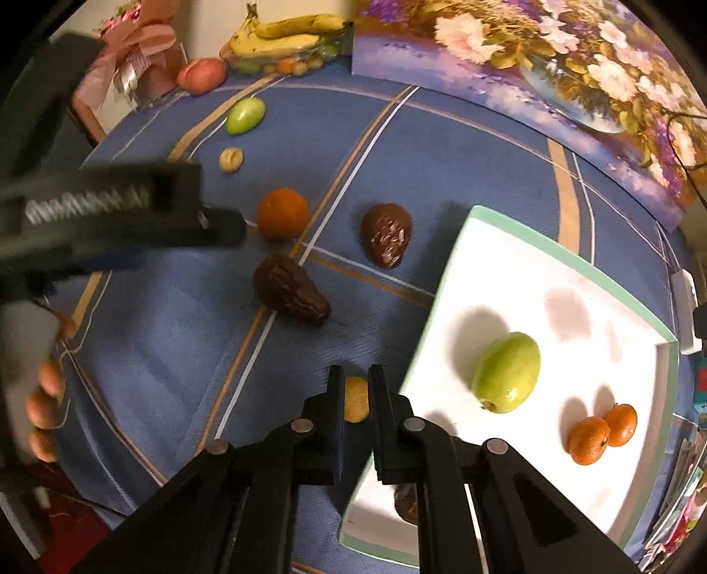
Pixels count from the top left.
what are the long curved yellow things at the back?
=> They're bananas.
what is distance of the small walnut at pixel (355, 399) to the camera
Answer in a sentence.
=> The camera is 13.2 cm from the small walnut at pixel (355, 399).
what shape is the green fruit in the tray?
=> It's oval, like an egg.
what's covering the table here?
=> a blue cloth with white and tan stripes
